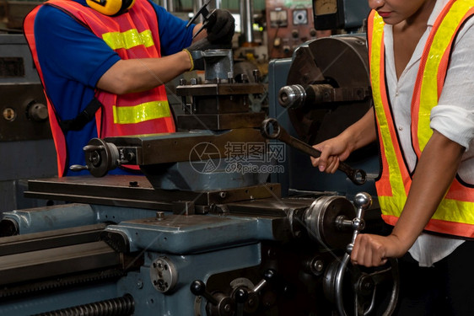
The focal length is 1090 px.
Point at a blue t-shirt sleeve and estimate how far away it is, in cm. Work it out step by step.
Location: (67, 45)
Edge pixels: (35, 18), (103, 73)
Apparent size = √((103 − 35)² + (73 − 18)²) = 87 px
Actual size ≈ 27.4 cm
Distance = focal length × actual size ÷ apparent size = 1090 × 27.4 ÷ 87 = 343.3 cm
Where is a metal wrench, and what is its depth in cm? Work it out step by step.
Location: (307, 148)
Edge pixels: (261, 124), (365, 180)
Apparent size = √((365 − 261)² + (180 − 124)²) = 118 px
Actual size ≈ 29.0 cm
Distance = focal length × actual size ÷ apparent size = 1090 × 29.0 ÷ 118 = 267.9 cm
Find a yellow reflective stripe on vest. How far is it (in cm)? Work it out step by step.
Location: (384, 124)
Edge pixels: (375, 13), (397, 215)
Apparent size = √((397 − 375)² + (215 − 13)²) = 203 px
Actual size ≈ 48.7 cm
Distance = focal length × actual size ÷ apparent size = 1090 × 48.7 ÷ 203 = 261.5 cm
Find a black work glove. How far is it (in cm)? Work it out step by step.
Location: (201, 48)
Edge pixels: (190, 57), (229, 42)
Apparent size = √((229 − 190)² + (57 − 42)²) = 42 px
Actual size ≈ 13.0 cm
Distance = focal length × actual size ÷ apparent size = 1090 × 13.0 ÷ 42 = 337.4 cm
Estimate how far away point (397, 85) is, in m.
2.525
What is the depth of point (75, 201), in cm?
308.1
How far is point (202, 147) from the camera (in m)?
2.815
